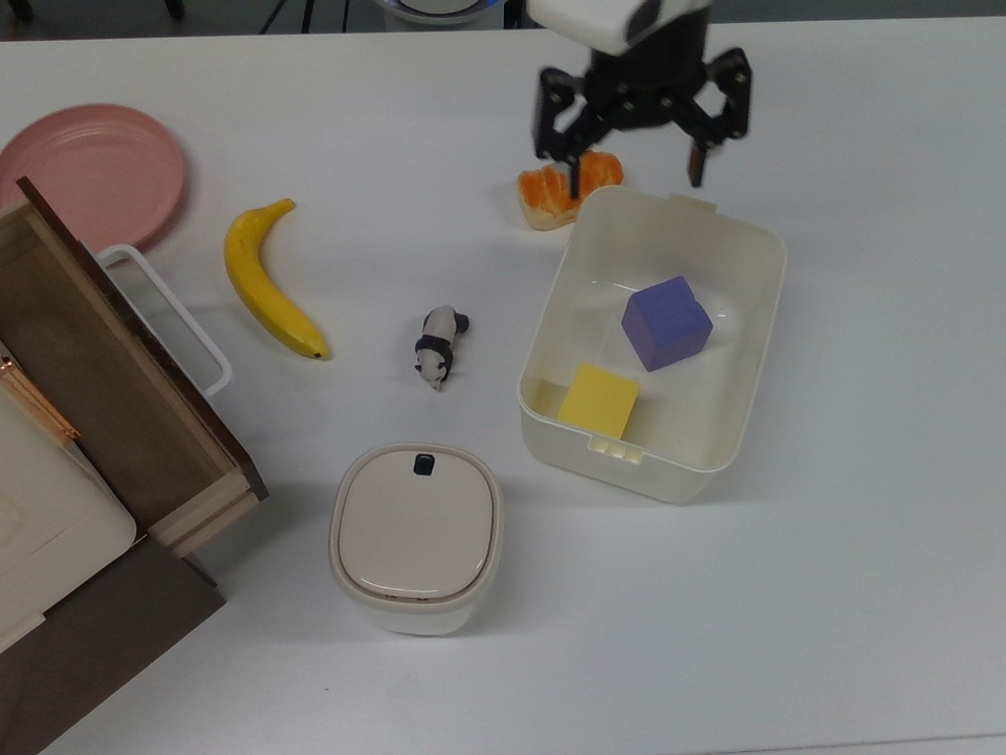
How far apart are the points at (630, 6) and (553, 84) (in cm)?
11.8
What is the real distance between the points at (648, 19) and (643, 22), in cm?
0.4
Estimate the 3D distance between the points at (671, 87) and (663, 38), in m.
0.062
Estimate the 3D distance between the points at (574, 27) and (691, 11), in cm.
8.9
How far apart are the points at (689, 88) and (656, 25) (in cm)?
7.9
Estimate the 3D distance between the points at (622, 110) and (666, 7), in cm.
9.9
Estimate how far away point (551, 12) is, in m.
0.524
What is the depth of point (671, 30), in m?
0.562
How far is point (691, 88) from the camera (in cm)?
62.9
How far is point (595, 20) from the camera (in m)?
0.510
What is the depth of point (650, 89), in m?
0.626
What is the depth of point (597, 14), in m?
0.508
